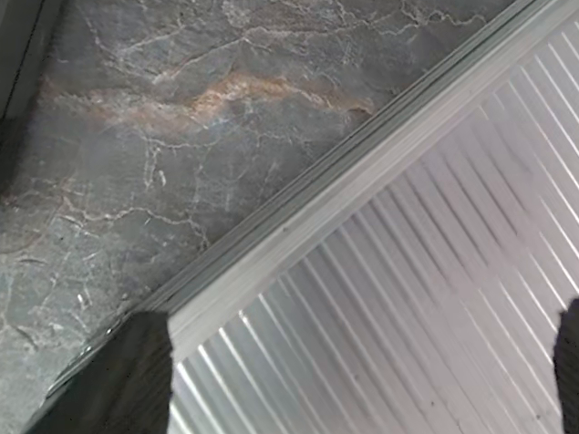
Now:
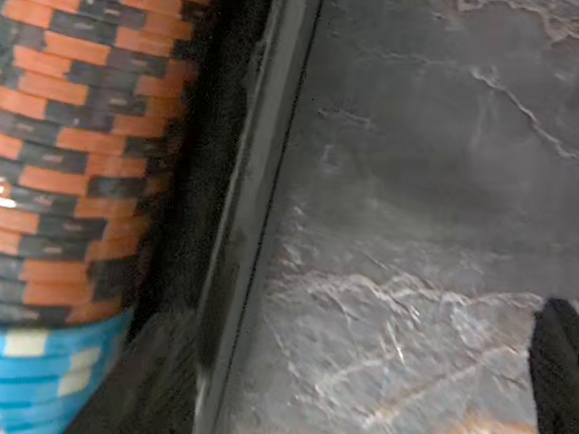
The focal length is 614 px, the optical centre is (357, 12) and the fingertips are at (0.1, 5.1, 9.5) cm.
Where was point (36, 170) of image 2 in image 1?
out of view
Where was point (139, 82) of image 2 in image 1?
out of view
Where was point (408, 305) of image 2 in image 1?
out of view
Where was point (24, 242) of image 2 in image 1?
out of view
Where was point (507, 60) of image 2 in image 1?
out of view
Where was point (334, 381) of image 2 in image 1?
[131, 51]
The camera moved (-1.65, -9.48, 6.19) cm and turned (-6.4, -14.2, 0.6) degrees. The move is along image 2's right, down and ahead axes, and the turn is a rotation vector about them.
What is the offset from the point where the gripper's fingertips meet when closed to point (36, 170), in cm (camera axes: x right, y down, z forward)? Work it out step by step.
Match in image 1: out of view, so can't triangulate
Estimated depth ≈ 10.0 cm
Right of the camera ≈ -5.2 cm
Down from the camera ≈ 2.4 cm
Offset = (right, down, depth) - fingertips = (-5.2, 2.4, 10.0) - (0.1, 5.1, 9.5) = (-5.3, -2.7, 0.5) cm
Between the fingers? no
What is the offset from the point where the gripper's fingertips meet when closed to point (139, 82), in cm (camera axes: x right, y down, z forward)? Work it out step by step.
Match in image 1: out of view, so can't triangulate
Estimated depth ≈ 10.6 cm
Right of the camera = (x - centre x) * depth / focal length = (139 - 357) * 10.6 / 614 = -3.8 cm
Down from the camera = (y - centre y) * depth / focal length = (82 - 12) * 10.6 / 614 = 1.2 cm
Offset = (right, down, depth) - fingertips = (-3.8, 1.2, 10.6) - (0.1, 5.1, 9.5) = (-3.9, -3.9, 1.1) cm
Between the fingers? no
